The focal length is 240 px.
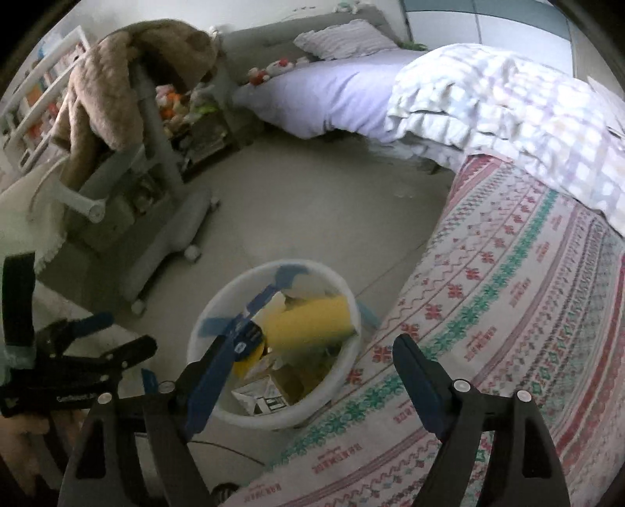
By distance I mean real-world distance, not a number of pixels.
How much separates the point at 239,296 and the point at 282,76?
41.37 inches

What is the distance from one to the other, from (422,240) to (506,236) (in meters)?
0.419

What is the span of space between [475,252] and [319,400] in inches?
7.60

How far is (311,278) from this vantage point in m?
0.266

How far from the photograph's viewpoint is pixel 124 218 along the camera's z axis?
1.137m

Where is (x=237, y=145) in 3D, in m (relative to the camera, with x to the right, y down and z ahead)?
(-0.501, -0.843, 1.354)

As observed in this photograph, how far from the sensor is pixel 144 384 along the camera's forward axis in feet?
1.624

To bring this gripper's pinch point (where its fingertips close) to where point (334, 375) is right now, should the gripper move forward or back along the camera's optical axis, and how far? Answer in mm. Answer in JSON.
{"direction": "forward", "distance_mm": 36}

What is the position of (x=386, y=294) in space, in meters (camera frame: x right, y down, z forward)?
(0.166, 0.047, 0.544)

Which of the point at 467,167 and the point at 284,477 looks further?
the point at 467,167

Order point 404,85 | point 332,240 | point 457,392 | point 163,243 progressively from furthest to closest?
1. point 163,243
2. point 332,240
3. point 404,85
4. point 457,392

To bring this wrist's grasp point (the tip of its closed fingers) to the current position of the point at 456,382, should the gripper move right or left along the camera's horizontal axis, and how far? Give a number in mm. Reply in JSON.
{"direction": "right", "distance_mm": 49}

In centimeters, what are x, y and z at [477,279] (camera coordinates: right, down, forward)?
(14.6, 0.5, 18.2)

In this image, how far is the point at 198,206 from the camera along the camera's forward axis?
0.860m

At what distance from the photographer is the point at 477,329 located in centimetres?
15.9

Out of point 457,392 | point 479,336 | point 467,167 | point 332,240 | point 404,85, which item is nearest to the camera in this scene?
point 457,392

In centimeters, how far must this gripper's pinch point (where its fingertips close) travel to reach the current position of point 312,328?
5.9

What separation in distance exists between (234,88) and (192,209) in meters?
0.904

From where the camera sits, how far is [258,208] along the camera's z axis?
879 mm

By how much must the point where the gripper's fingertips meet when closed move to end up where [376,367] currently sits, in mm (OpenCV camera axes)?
(45, 33, 39)

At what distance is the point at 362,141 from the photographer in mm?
975

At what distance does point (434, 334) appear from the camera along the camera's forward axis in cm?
16.8

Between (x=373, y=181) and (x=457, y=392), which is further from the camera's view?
(x=373, y=181)

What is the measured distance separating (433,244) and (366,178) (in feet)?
2.238

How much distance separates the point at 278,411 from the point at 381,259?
0.506 metres

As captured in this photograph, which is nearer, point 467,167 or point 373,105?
point 467,167

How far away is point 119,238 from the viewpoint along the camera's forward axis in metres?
1.034
